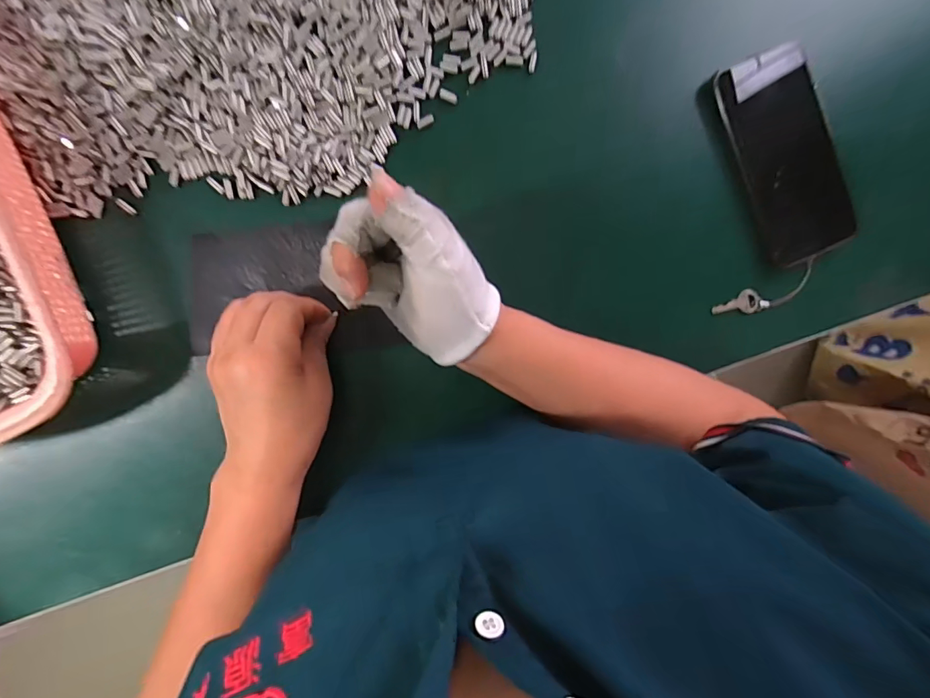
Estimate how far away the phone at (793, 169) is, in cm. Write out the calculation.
Edges: (752, 56), (817, 256)
Real size parallel to the image plane ≈ 15.9 cm
Size in the image = sqrt((817 - 752)^2 + (256 - 56)^2) = 210 px
Focal length ≈ 470 px
Depth = focal length * real size / size in the image = 470 * 15.9 / 210 = 35.6 cm
